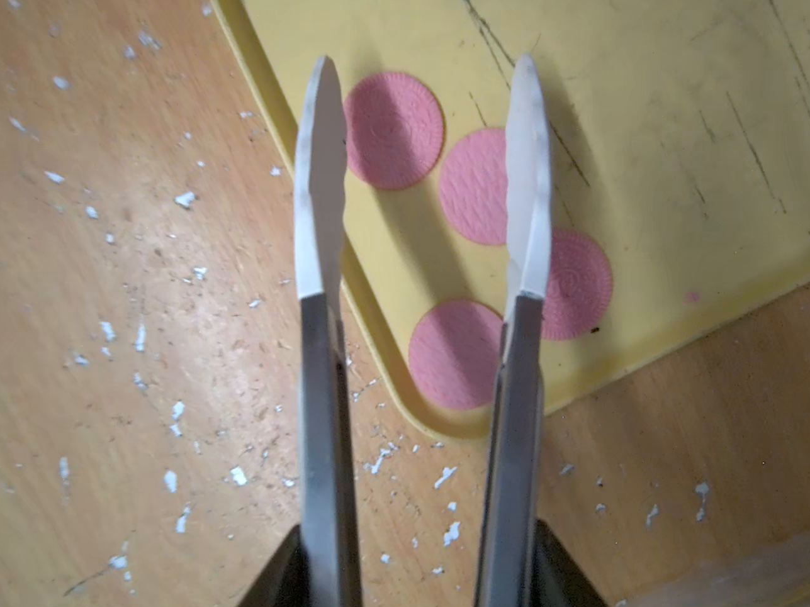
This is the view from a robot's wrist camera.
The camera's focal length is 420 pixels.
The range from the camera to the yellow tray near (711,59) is 173 mm.
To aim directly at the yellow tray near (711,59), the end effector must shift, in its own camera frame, up.
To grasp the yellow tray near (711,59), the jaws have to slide right.
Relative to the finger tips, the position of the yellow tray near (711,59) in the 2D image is higher.
